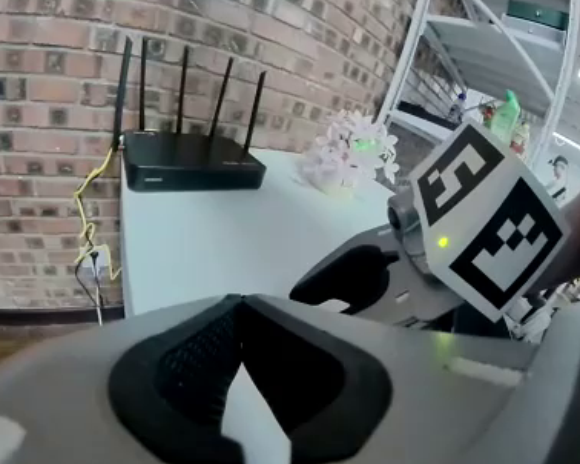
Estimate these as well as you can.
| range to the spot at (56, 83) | 0.253 m |
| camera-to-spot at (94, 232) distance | 0.516 m |
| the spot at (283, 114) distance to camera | 0.651 m |
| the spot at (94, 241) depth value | 0.532 m |
